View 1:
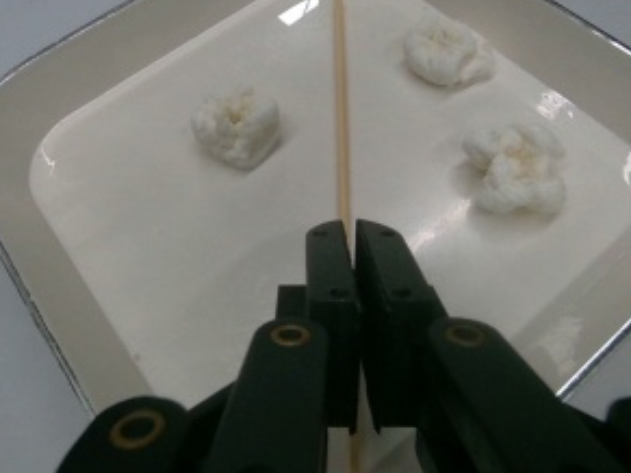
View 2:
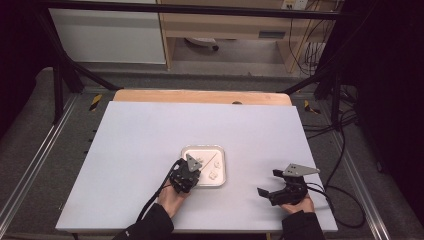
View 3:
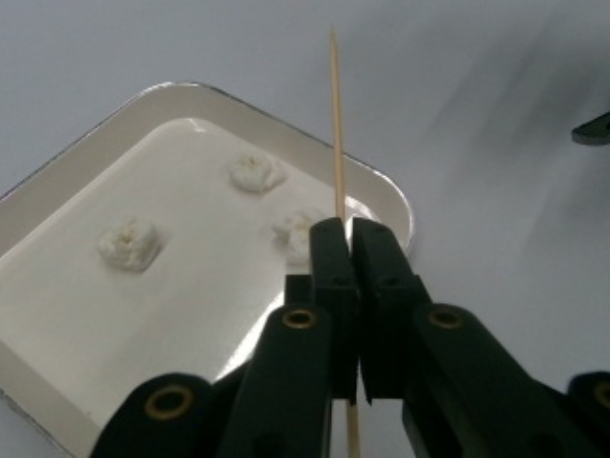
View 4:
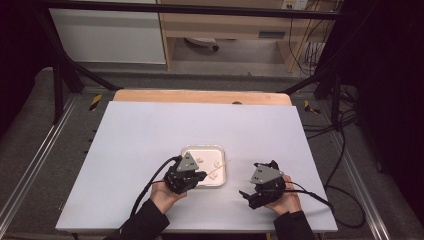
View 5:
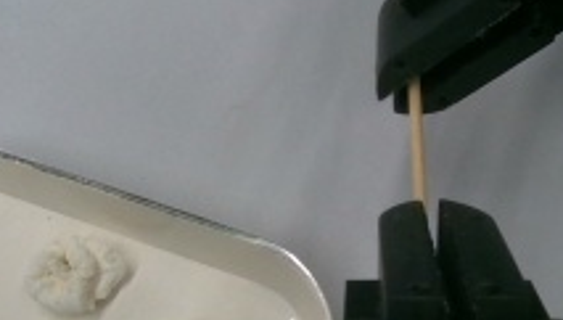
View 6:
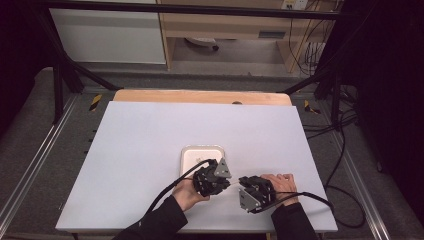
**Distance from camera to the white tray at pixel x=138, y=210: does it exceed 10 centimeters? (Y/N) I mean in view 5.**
Y.

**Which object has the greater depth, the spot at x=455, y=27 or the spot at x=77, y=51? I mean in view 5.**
The spot at x=77, y=51.

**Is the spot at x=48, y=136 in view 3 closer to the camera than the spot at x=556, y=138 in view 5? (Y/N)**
N.

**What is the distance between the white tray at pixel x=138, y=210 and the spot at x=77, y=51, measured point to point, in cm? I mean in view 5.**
8.1 centimeters.

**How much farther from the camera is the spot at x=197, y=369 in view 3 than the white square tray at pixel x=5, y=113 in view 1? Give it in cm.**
2.5 centimeters.

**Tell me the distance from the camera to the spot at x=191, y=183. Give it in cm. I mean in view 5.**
18.6 centimeters.

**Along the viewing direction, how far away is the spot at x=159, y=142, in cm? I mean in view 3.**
21.0 centimeters.

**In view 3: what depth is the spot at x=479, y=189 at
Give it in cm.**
20.4 centimeters.

